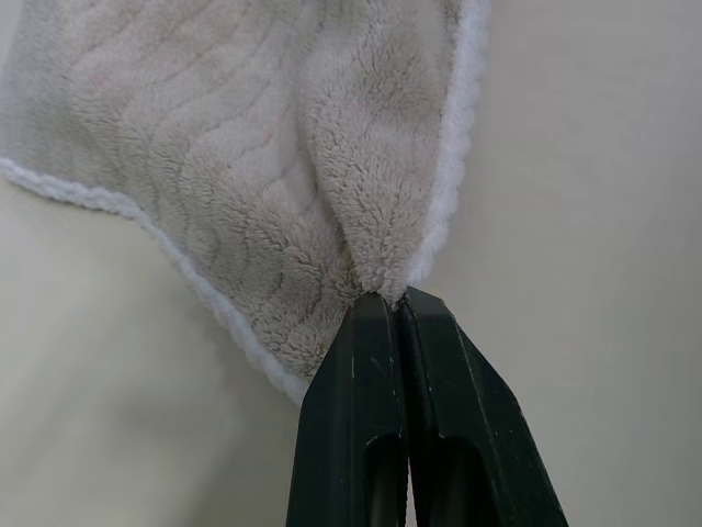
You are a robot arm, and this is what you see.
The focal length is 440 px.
1. Where along the depth axis is point [56, 215], counting from the camera? [meters] A rough figure will do. Number only.
0.15
2. What's the straight distance from point [294, 306] over to point [182, 423]? [meters] A rough figure will do. Number only.
0.05
3. For this image, determine the depth of point [294, 306]. [meters] A rough figure will do. Number only.
0.10
4. Give the depth of point [120, 466] relative to the camera. [meters] A rough figure will do. Number only.
0.12
5. Point [314, 254] is how far from the camera? [meters] A rough figure will do. Number only.
0.10
